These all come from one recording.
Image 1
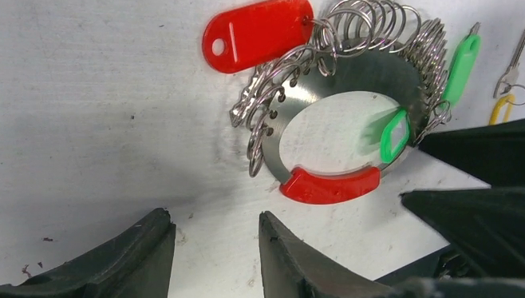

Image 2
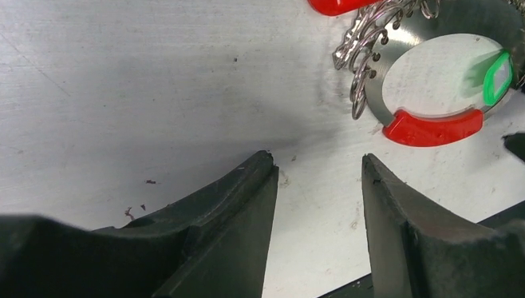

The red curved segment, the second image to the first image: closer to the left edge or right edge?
left edge

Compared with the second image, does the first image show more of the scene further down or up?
up

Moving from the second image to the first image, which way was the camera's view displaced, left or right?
right

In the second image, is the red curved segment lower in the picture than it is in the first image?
no

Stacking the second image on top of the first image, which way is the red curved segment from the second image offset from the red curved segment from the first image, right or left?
right

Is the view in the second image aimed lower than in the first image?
yes

